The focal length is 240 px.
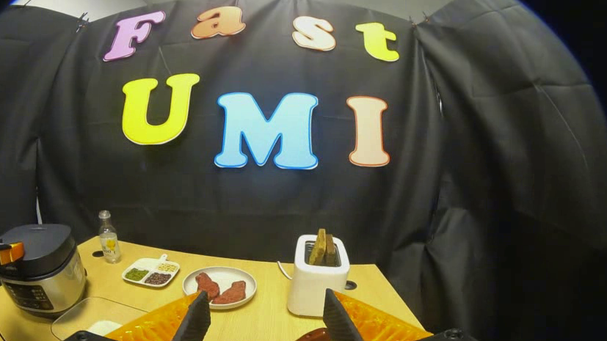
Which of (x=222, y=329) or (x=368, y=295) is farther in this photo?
(x=368, y=295)

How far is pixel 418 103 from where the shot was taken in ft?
2.959

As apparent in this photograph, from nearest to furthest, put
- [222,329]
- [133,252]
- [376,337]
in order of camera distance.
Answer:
1. [376,337]
2. [222,329]
3. [133,252]

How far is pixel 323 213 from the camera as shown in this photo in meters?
0.862

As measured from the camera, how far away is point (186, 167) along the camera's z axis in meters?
0.793

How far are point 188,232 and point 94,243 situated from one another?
46.1cm

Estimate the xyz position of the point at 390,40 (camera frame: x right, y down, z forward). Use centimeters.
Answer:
(45.5, -73.1, 92.6)

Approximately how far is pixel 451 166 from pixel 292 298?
0.796 meters

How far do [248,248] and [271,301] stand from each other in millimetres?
355

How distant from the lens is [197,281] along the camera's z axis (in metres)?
0.536

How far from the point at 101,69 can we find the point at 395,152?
54.69 inches

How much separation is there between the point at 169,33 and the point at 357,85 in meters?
0.878

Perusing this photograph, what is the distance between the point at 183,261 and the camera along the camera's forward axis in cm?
66.8

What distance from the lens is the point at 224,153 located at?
2.679 feet

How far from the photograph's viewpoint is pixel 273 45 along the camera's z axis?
84.4 centimetres

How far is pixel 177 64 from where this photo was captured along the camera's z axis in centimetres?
77.9

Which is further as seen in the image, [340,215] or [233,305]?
[340,215]

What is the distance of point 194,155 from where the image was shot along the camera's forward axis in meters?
0.797

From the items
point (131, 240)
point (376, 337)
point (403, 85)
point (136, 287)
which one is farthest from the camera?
point (403, 85)

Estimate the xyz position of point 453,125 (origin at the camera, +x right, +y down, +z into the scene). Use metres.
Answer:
(0.610, -0.225, 0.789)

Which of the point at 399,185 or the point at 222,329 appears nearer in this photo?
the point at 222,329

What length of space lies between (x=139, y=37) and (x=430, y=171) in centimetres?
146.4

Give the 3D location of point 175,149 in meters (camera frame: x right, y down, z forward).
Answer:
(-0.475, -0.103, 0.783)
